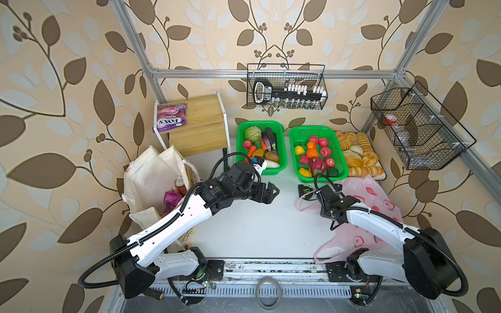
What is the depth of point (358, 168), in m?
1.027
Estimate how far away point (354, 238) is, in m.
0.806
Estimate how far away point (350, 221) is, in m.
0.587
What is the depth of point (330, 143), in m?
1.114
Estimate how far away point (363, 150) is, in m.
1.086
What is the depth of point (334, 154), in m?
1.059
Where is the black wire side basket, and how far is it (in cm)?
(426, 136), 73.8 cm
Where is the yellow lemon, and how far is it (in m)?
(299, 150), 1.091 m
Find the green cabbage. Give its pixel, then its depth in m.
(253, 133), 1.117 m
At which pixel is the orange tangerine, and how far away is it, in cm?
(312, 152), 106.2 cm
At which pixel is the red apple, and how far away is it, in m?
(326, 152), 1.068 m
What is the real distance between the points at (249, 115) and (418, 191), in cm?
90.8
